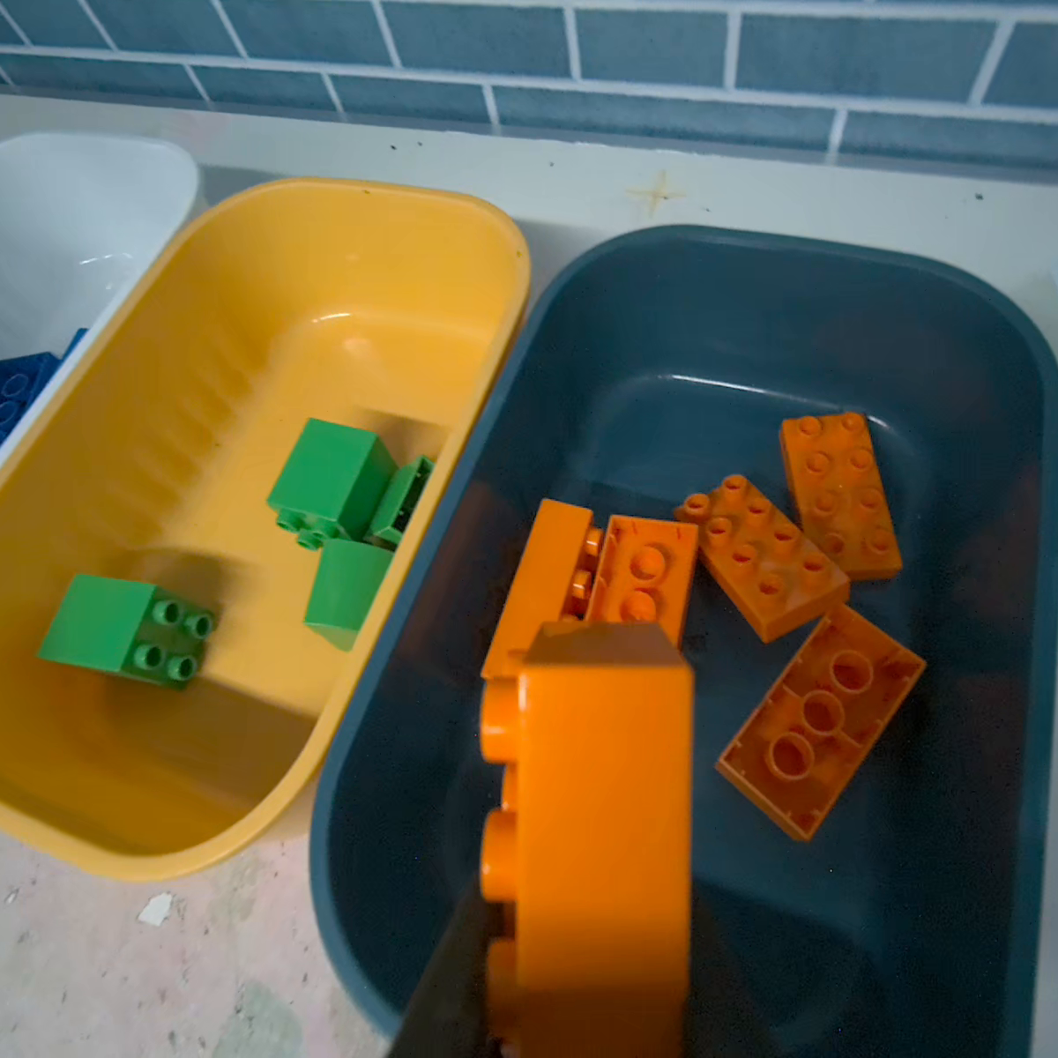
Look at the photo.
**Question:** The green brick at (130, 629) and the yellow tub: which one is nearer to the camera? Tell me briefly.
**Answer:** The green brick is nearer the lens.

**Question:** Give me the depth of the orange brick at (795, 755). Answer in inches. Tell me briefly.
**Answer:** The camera is 7 inches from the orange brick at (795, 755).

